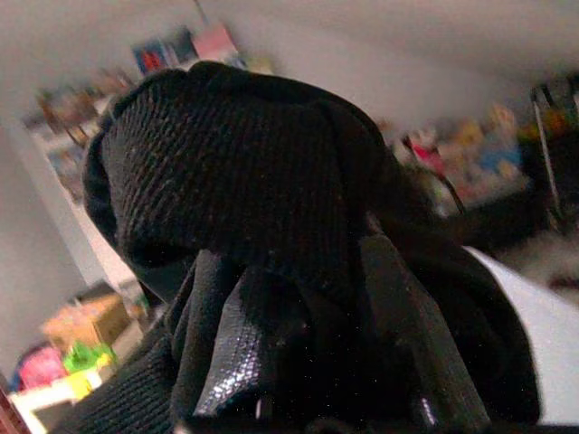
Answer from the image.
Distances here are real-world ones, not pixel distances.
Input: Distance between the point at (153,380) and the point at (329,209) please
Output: 5.3 cm
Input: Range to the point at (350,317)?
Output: 6.4 cm
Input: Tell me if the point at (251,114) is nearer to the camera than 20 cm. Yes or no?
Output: Yes
